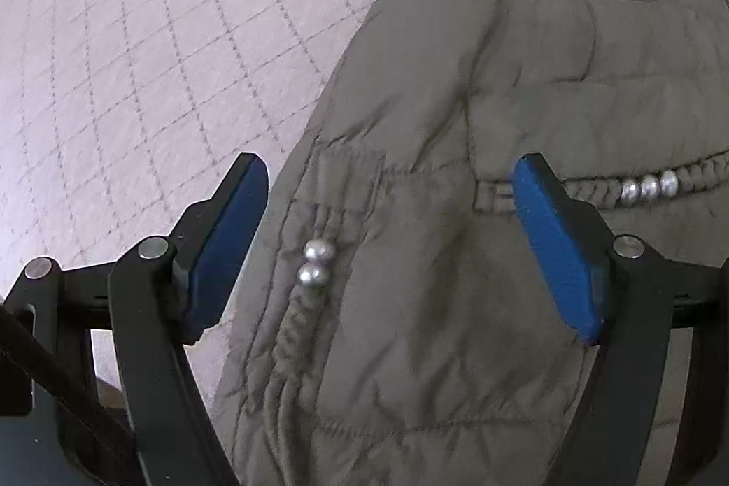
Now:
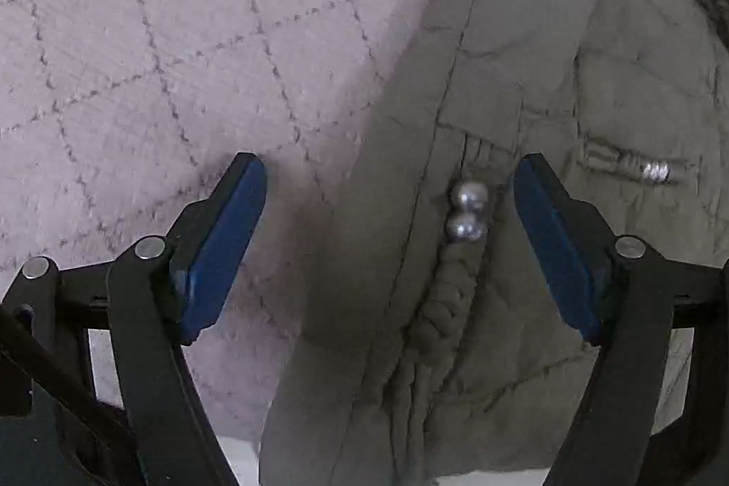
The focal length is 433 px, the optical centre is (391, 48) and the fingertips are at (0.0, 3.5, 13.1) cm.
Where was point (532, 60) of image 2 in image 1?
[385, 129]
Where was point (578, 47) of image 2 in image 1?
[454, 97]
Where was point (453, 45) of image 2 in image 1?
[312, 140]
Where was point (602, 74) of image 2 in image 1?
[490, 114]
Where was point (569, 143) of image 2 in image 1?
[440, 195]
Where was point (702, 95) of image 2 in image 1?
out of view
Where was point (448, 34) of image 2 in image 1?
[312, 133]
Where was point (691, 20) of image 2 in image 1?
out of view
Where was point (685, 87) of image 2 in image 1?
[694, 64]
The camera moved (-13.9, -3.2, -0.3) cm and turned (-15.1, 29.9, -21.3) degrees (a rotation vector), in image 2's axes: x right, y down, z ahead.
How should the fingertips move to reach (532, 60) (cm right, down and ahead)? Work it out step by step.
Same point in image 1: (385, 129)
Lens distortion: small
Corrected for the turn = (385, 129) rotated by (15.1, -29.9, 21.3) degrees = (127, -39)
Shift in x = 127 - 532 = -405 px
Pixels from centre = 127 - 391 = -264 px
Depth = (focal length · move right - pixels from centre · move ahead) / shift = (433 · (-13.9) - (-264) · (-0.3)) / (-405) = (-6018.7 - 79.2) / (-405) = -6097.9 / (-405) = 15.1 cm
Right of the camera ≈ 5.1 cm
Down from the camera ≈ 0.4 cm
From the fingertips = (right, down, depth) - fingertips = (5.1, 0.4, 15.1) - (0.0, 3.5, 13.1) = (5.1, -3.1, 2.0) cm
Between the fingers? no
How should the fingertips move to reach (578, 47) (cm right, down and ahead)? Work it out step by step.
Same point in image 1: (454, 97)
Lens distortion: small
Corrected for the turn = (454, 97) rotated by (15.1, -29.9, 21.3) degrees = (222, -42)
Shift in x = 222 - 578 = -356 px
Pixels from centre = 222 - 391 = -169 px
Depth = (focal length · move right - pixels from centre · move ahead) / shift = (433 · (-13.9) - (-169) · (-0.3)) / (-356) = (-6018.7 - 50.7) / (-356) = -6069.4 / (-356) = 17.0 cm
Right of the camera ≈ 8.0 cm
Down from the camera ≈ -0.1 cm
From the fingertips = (right, down, depth) - fingertips = (8.0, -0.1, 17.0) - (0.0, 3.5, 13.1) = (8.0, -3.6, 3.9) cm
Between the fingers? no
